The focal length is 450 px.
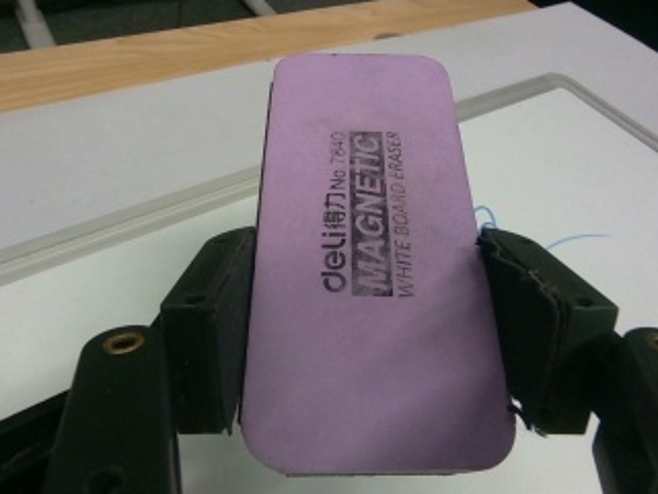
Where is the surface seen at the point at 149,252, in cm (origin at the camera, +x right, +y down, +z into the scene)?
(-8.0, 0.2, 19.8)

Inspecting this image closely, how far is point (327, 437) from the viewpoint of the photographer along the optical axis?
75 millimetres

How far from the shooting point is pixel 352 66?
115 mm

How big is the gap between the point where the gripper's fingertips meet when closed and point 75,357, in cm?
12.0

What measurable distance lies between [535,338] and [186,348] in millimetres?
56

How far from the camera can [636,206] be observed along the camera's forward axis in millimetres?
283

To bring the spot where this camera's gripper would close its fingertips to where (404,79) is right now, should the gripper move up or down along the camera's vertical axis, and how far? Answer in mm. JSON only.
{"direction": "up", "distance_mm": 50}

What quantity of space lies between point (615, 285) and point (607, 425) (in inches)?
7.96

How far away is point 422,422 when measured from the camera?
7.6 centimetres

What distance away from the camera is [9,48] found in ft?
4.27

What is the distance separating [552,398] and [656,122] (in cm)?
40.3

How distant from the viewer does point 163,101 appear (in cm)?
28.0

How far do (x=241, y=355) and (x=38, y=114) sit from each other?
0.824 feet

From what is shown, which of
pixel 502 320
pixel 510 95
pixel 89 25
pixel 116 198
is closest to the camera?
pixel 502 320

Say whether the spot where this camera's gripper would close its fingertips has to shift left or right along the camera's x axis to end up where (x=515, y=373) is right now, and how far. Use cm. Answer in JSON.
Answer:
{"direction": "right", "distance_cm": 2.4}

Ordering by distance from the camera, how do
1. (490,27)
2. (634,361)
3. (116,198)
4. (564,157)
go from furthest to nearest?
(490,27), (564,157), (116,198), (634,361)

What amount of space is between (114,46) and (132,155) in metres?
0.16

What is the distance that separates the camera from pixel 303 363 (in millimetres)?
80

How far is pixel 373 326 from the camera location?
0.271 feet

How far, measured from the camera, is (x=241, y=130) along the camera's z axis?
0.899 ft

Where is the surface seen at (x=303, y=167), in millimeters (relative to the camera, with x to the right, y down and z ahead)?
(-6, -17, 98)

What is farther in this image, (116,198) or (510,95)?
(510,95)

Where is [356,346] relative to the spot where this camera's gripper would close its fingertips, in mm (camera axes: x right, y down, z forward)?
(-4, 10, -33)

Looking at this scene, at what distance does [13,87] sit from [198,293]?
0.32 metres

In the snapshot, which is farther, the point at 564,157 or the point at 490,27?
the point at 490,27

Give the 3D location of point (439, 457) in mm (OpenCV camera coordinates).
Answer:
(18, 35, 74)

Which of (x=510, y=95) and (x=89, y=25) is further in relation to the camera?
(x=89, y=25)
